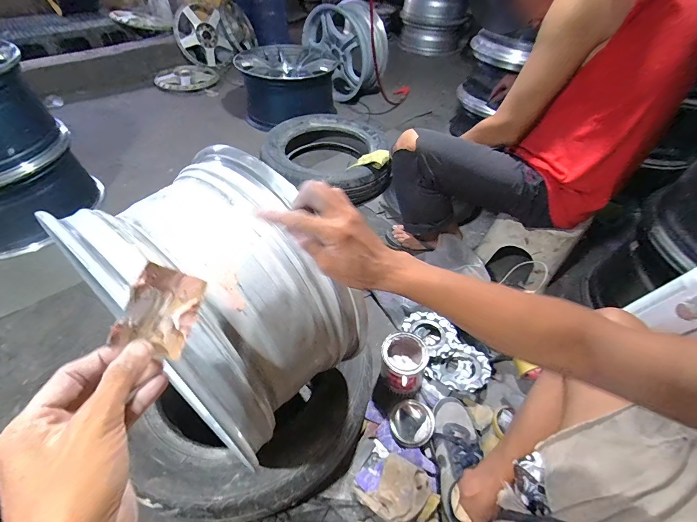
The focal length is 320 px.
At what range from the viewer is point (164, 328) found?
262 mm

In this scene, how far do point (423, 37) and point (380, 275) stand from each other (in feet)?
7.191

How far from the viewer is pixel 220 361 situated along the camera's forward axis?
346 millimetres

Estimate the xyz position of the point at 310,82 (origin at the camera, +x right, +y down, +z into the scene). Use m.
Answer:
(-0.171, -0.795, 1.432)

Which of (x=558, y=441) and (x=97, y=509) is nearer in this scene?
(x=97, y=509)

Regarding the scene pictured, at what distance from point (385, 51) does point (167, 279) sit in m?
1.638

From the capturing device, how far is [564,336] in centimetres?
32.7

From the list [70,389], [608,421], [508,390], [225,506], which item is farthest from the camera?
[508,390]

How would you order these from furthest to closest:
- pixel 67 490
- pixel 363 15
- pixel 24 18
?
pixel 24 18 > pixel 363 15 > pixel 67 490

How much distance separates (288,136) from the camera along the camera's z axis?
1.307 meters

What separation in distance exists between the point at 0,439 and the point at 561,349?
1.456 ft

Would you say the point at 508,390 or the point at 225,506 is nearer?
the point at 225,506

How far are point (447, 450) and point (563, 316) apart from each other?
0.444m

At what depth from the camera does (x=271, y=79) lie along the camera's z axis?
1.441 metres

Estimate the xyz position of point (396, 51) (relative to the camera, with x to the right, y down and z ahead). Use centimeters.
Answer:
(32.7, -142.2, 218.2)

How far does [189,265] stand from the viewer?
375 mm

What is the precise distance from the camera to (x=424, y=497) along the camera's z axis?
61.2 cm

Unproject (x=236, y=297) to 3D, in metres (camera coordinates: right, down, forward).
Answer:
(-0.133, 0.043, 0.384)

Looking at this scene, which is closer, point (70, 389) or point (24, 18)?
point (70, 389)

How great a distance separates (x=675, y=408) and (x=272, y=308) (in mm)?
397

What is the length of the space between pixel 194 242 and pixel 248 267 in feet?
0.231

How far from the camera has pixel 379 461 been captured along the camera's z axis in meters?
0.676

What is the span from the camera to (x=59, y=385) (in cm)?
21.8
